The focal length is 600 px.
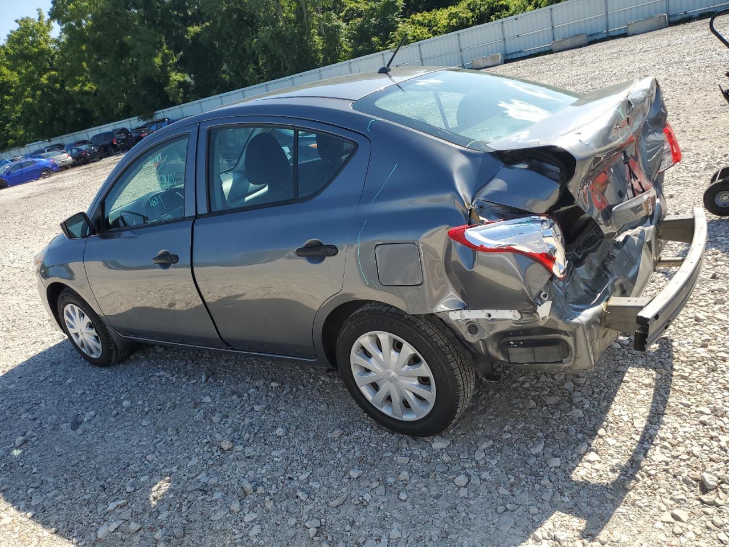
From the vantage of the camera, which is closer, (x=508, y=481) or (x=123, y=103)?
(x=508, y=481)

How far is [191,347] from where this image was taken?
13.9 feet

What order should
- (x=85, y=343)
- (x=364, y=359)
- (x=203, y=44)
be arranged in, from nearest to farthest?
(x=364, y=359)
(x=85, y=343)
(x=203, y=44)

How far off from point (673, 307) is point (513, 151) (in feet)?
3.32

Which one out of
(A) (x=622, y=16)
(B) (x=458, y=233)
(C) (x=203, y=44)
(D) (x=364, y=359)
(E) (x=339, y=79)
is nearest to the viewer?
(B) (x=458, y=233)

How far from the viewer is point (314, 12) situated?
134 feet

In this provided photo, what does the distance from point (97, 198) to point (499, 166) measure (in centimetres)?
310

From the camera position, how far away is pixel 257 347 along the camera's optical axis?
12.3 ft

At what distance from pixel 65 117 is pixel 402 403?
6019 cm

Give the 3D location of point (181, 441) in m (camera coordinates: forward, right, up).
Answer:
(3.75, -1.14, -1.05)

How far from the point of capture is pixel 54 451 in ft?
13.0

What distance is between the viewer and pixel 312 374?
4.20m

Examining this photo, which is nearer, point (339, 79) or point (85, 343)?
point (339, 79)

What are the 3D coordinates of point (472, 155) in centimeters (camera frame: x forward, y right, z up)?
(279, 50, 55)

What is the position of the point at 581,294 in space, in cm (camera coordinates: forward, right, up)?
(273, 98, -9)

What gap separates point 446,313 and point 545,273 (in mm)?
490

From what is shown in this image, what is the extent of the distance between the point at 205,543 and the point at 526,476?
5.18 ft

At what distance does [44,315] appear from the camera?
22.2 ft

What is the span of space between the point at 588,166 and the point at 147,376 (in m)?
3.60

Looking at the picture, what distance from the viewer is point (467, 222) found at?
2.64 m

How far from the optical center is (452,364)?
9.50 ft

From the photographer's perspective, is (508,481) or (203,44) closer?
(508,481)

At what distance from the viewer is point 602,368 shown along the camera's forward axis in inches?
140
